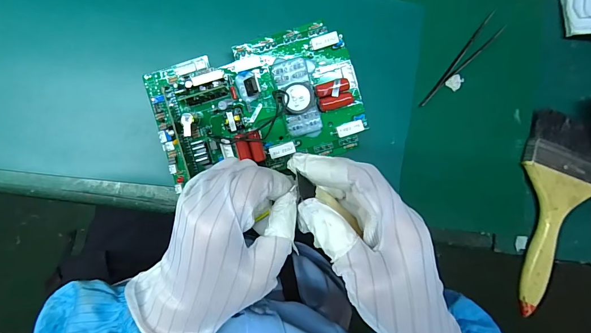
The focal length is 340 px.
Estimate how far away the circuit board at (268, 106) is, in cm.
28.6
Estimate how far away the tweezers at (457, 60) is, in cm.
35.3
